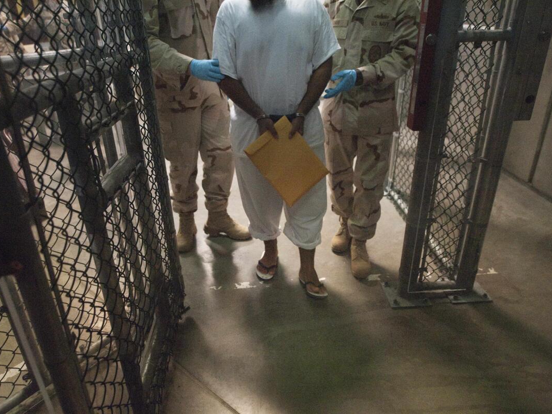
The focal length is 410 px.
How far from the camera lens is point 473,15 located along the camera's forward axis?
322 cm

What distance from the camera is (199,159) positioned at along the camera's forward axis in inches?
169

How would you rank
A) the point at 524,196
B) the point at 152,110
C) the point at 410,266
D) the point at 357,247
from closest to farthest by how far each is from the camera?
the point at 152,110 → the point at 410,266 → the point at 357,247 → the point at 524,196

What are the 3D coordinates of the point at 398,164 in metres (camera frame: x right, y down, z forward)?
(1.11, -0.39, 3.75)

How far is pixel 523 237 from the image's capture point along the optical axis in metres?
2.58

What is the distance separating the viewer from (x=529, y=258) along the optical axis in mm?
2373

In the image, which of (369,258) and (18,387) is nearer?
(18,387)

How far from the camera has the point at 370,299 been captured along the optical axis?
2113 mm

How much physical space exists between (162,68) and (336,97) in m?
0.89

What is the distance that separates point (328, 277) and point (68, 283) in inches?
61.2

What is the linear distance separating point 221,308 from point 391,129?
1.25 m

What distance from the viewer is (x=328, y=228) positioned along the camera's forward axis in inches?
110

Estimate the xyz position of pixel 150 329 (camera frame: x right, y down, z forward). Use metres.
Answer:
(-0.52, 0.51, 1.68)

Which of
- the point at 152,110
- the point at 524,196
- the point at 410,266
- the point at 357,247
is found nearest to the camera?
the point at 152,110

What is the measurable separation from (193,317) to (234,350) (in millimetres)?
313

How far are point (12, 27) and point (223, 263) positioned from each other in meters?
4.02

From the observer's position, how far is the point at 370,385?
1.63 meters

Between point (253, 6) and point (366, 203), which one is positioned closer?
point (253, 6)

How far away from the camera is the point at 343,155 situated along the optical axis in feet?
7.25

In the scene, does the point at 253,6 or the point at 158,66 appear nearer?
the point at 253,6

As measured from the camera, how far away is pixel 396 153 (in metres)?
3.14

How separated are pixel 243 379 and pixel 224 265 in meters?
0.85

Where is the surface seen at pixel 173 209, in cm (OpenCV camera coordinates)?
(-65, 2, 258)
